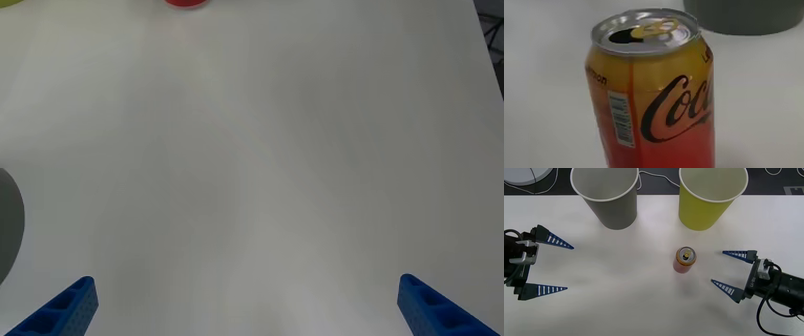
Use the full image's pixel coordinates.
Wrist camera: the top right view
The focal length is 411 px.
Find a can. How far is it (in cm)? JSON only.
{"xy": [654, 122], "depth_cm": 19.7}
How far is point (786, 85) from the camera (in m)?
0.396
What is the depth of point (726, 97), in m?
0.383
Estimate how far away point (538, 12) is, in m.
0.559
